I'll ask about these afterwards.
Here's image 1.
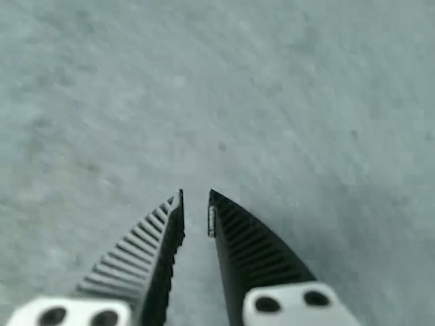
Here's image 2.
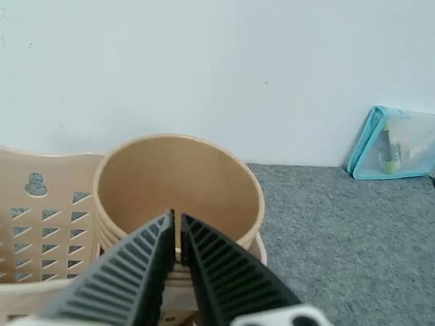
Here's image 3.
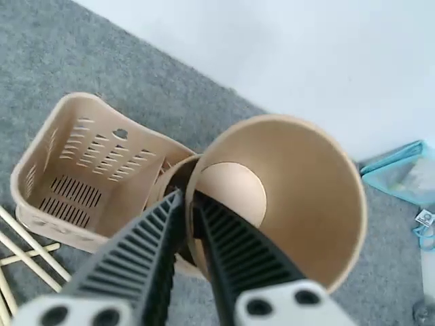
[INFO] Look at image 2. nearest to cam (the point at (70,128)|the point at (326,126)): The point at (70,128).
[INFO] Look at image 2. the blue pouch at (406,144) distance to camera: 62.6 cm.
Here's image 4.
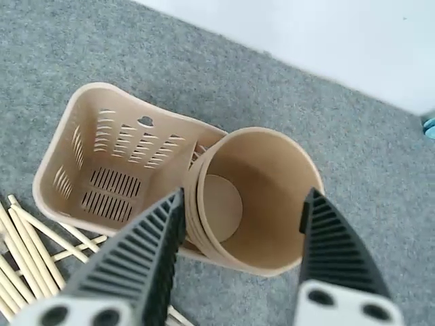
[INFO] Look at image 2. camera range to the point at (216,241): 10.9 cm.
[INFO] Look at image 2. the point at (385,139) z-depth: 60.1 cm.
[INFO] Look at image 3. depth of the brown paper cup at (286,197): 19.6 cm.
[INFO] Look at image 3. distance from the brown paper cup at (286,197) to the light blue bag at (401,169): 47.7 cm.
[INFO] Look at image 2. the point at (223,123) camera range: 51.8 cm.
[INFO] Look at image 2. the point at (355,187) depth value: 58.9 cm.
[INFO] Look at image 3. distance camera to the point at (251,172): 20.9 cm.
